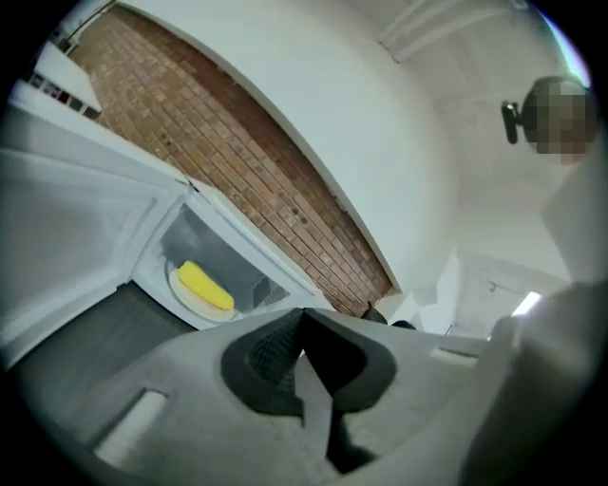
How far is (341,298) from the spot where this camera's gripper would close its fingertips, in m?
1.018

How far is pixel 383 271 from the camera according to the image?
111.2cm

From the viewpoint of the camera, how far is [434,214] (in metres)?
1.044

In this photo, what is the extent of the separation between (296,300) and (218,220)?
0.761 ft

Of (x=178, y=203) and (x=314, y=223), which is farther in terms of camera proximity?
(x=314, y=223)

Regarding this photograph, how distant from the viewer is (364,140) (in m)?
0.649

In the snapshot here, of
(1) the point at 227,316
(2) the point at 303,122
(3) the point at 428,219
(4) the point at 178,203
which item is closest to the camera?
(4) the point at 178,203

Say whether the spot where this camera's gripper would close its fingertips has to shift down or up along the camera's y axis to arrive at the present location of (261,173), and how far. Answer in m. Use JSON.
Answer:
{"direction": "up", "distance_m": 0.396}

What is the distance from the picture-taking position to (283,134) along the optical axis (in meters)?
0.636

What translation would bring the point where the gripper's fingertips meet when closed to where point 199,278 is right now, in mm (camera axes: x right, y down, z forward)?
(-245, 29, 166)

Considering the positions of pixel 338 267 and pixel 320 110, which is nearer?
pixel 320 110

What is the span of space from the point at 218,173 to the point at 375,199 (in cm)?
84.5

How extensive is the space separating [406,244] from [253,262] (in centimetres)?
110.6

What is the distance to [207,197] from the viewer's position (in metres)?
0.211

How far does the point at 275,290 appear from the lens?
1.115ft

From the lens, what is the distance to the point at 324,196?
789mm

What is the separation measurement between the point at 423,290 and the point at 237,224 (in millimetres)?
1804

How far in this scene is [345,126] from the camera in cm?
59.8

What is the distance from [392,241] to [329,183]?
1.923ft

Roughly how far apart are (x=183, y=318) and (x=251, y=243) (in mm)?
223

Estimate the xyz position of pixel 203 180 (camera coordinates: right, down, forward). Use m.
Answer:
(-0.479, -0.292, 0.571)

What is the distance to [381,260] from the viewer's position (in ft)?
3.158

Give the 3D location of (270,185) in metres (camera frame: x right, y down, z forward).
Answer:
(-0.172, -0.285, 0.685)

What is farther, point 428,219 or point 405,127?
point 428,219

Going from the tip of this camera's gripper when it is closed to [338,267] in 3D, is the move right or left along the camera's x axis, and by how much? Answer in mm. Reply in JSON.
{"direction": "right", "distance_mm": 222}

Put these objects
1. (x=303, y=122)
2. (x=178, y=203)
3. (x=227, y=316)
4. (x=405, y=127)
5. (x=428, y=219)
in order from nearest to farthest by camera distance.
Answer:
(x=178, y=203)
(x=227, y=316)
(x=303, y=122)
(x=405, y=127)
(x=428, y=219)

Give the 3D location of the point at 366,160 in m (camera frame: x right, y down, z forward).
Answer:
(0.334, -0.440, 0.680)
